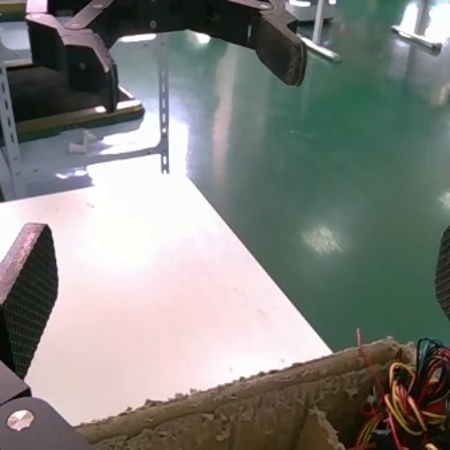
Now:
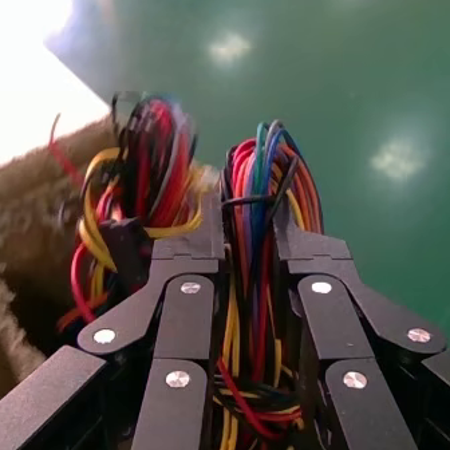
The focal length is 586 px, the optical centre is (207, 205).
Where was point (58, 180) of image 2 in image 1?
[359, 370]
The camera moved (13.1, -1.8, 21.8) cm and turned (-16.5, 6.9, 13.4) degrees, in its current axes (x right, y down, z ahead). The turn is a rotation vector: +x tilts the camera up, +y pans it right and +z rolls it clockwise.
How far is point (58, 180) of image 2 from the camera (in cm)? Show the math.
Same point in image 1: (359, 370)
Lens distortion: small
Corrected for the turn = (359, 370) rotated by (16.5, -6.9, -13.4) degrees = (295, 167)
Parallax in x = 295 - 58 = 237 px
Pixels from centre = 295 - 207 = 88 px
Depth = (focal length * move right - pixels from centre * move ahead) / parallax = (586 * 13.1 - 88 * 21.8) / 237 = (7676.6 - 1918.4) / 237 = 5758.2 / 237 = 24.3 cm
